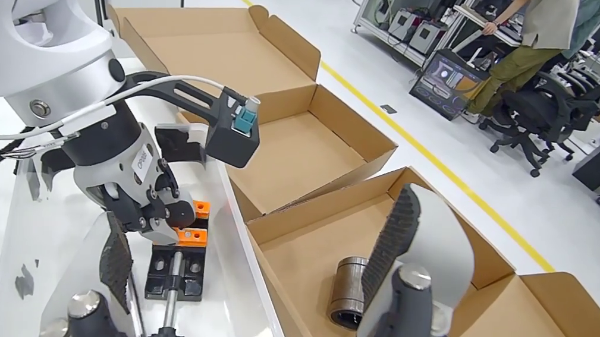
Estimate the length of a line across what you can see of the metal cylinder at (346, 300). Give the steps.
Actual size ≈ 8.3 cm
Opposite edges: (341, 326), (357, 256)
Apparent size = √((357 − 341)² + (326 − 256)²) = 72 px
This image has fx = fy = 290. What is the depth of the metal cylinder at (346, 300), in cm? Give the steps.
Distance = focal length × actual size ÷ apparent size = 290 × 8.3 ÷ 72 = 33.4 cm
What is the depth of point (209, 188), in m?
0.368
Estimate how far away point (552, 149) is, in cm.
250.5
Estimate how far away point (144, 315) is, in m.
0.296
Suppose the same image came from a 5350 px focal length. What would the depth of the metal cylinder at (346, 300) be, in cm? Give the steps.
Distance = focal length × actual size ÷ apparent size = 5350 × 8.3 ÷ 72 = 616.7 cm
